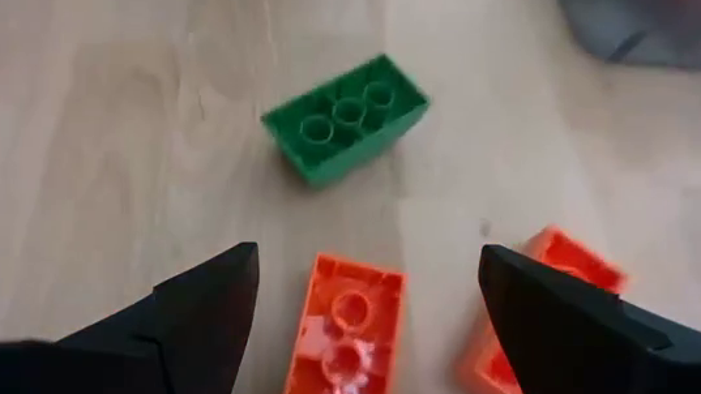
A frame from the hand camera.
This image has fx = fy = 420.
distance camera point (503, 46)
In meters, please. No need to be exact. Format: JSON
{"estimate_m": 0.23}

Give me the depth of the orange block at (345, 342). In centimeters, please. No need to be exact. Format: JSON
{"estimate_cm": 13}

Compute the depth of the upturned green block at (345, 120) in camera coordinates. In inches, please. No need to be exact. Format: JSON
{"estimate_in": 7}

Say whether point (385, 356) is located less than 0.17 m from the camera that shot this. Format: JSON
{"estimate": true}

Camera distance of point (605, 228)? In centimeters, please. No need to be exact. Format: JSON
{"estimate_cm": 19}

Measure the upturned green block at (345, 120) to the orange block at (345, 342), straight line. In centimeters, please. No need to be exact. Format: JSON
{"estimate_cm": 9}

